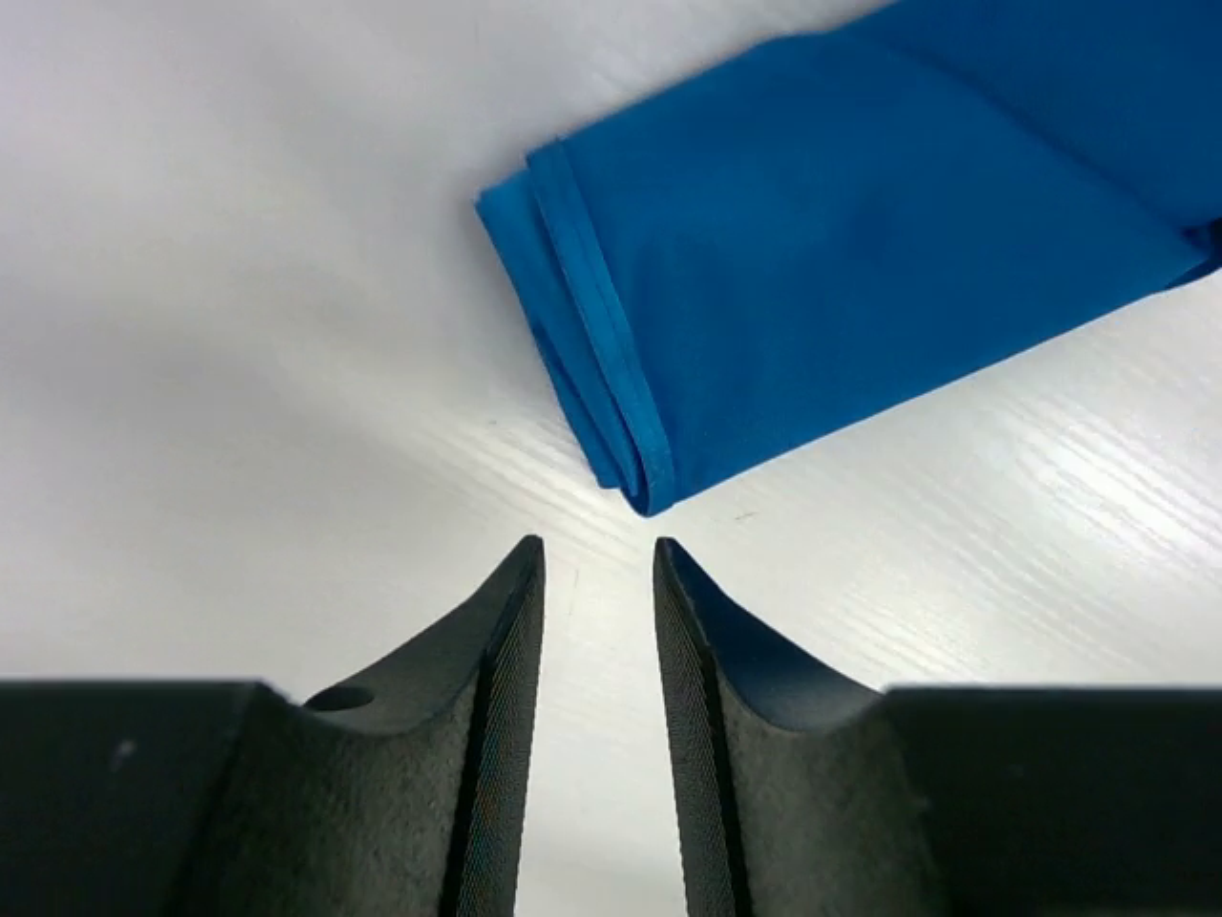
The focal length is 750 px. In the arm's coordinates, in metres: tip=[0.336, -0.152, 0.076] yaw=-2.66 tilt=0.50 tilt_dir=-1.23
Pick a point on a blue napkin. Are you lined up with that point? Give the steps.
Blue napkin: pixel (871, 209)
Where the gripper would land: (585, 461)
Gap right in the picture ≈ 0.066 m
Gap up in the picture ≈ 0.065 m
Picture right, in the arm's axes = (cos(yaw), sin(yaw)) = (cos(-2.66), sin(-2.66)) = (-0.886, -0.463)
Picture up, in the arm's axes = (-sin(yaw), cos(yaw)) = (0.463, -0.886)
Move = gap right × picture right + gap up × picture up = 0.066 × (-0.886, -0.463) + 0.065 × (0.463, -0.886) = (-0.028, -0.088) m
New position = tip + move = (0.336, -0.152) + (-0.028, -0.088) = (0.308, -0.240) m
Length of the move = √((-0.028)² + (-0.088)²) = 0.092 m
Lined up (within 0.02 m)? 0.092 ≥ 0.02, so no
